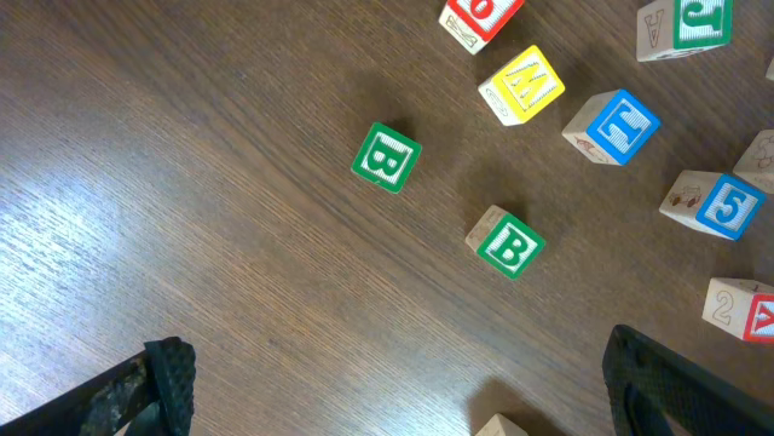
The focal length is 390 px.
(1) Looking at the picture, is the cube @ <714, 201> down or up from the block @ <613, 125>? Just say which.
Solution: down
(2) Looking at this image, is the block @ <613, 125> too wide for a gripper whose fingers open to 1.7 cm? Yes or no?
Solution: yes
